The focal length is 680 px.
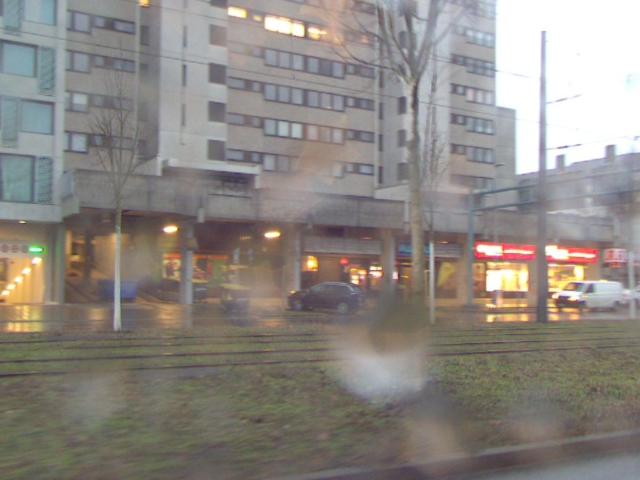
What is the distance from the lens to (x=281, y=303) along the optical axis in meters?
35.5

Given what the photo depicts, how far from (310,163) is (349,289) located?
75.9ft

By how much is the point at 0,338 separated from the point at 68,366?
202 inches

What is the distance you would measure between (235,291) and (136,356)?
78.6ft

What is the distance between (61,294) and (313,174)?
88.0 ft

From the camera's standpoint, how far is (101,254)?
183ft

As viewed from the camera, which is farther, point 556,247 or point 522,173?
point 556,247

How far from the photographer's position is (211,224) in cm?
4626

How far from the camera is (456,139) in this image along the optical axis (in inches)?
2612

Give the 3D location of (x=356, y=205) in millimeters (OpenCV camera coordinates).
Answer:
(2212, -2125, 43901)

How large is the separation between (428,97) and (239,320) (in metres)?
10.8

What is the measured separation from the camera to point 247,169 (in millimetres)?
47738

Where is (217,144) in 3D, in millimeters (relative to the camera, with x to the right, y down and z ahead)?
(-7670, -6813, 50448)

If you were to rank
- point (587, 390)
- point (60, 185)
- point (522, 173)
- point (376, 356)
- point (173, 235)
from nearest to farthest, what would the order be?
point (587, 390) < point (376, 356) < point (60, 185) < point (522, 173) < point (173, 235)

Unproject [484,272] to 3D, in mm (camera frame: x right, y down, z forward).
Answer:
(13941, 2719, 59673)

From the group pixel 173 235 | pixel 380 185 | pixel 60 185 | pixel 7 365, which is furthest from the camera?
pixel 380 185

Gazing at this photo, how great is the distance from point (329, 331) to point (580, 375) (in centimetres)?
685

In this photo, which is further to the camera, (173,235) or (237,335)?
(173,235)

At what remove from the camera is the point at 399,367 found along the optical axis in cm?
939

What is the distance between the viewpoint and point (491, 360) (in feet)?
34.9

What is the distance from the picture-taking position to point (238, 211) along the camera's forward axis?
129 feet

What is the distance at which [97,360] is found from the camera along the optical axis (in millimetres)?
9325

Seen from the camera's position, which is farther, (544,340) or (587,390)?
(544,340)
